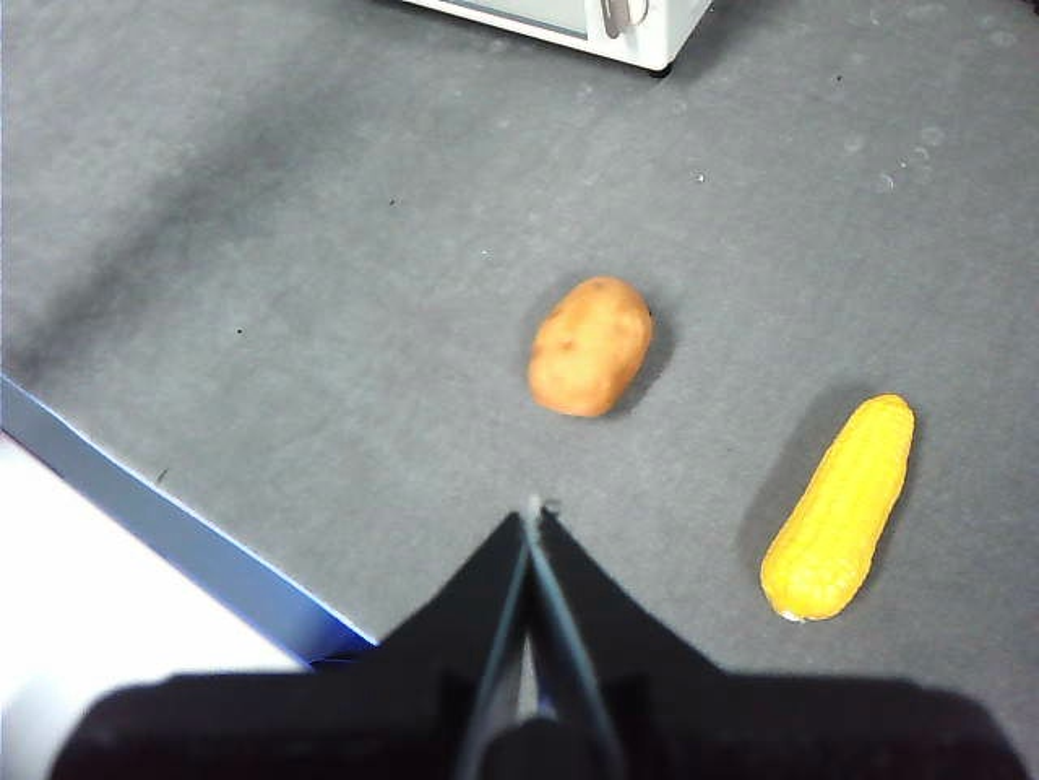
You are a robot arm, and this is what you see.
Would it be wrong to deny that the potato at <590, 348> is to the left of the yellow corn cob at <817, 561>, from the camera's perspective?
yes

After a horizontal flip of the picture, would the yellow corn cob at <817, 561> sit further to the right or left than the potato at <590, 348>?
left

